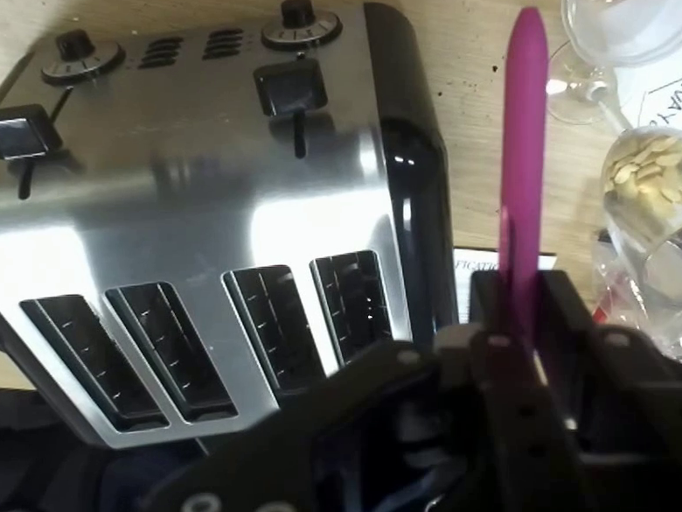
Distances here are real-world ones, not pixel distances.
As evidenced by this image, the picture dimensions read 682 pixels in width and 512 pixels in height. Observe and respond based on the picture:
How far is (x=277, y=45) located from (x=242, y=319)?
0.553ft

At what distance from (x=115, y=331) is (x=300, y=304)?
0.109 m

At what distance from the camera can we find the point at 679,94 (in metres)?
0.505

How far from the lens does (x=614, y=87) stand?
1.635 feet

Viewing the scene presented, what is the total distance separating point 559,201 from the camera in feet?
1.921

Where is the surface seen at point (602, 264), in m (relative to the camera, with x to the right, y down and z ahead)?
(0.270, 0.009, 0.638)

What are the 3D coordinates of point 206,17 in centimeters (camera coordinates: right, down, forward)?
(-9.3, -16.8, 45.9)

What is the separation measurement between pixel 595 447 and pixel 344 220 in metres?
0.226

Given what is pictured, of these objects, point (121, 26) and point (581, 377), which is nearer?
point (581, 377)

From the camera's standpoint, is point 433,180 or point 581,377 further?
point 433,180

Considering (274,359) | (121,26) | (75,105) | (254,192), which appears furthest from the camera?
(121,26)

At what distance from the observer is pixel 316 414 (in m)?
0.104

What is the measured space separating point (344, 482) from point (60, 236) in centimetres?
29.0

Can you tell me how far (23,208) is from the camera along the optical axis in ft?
1.134

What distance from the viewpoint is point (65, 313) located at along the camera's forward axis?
1.314 feet

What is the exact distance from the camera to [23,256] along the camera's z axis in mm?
357

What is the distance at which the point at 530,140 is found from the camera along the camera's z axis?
0.498ft
